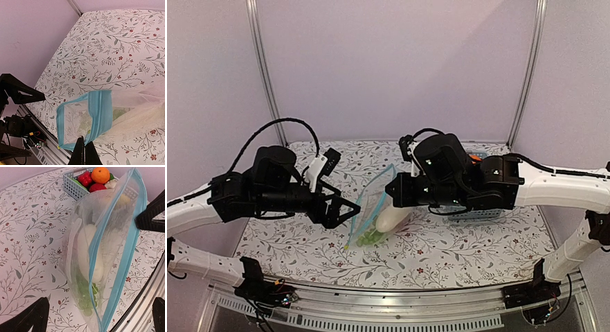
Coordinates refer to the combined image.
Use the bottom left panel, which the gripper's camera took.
How far past the fingertips, in the pointing direction, is the metal table rail at 159,277?
Answer: 25.6 centimeters
Estimate the left/right move needed to align the gripper with the metal table rail at 159,277.
Answer: 21.9 centimeters to the right
